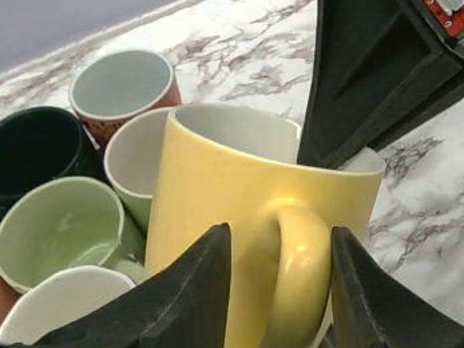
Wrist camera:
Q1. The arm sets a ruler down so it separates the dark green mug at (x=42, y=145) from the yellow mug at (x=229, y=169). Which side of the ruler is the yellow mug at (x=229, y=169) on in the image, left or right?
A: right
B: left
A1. A

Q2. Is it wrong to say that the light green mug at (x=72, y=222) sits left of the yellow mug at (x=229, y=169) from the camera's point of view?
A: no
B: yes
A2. A

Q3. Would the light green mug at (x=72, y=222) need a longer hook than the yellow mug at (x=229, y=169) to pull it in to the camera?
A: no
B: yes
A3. B

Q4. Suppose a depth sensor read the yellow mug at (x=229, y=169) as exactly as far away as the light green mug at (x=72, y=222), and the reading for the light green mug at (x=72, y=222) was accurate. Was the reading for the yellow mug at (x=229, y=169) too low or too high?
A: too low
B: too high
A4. B

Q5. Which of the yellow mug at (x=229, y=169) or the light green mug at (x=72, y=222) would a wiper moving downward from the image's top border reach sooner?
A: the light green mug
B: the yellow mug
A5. B

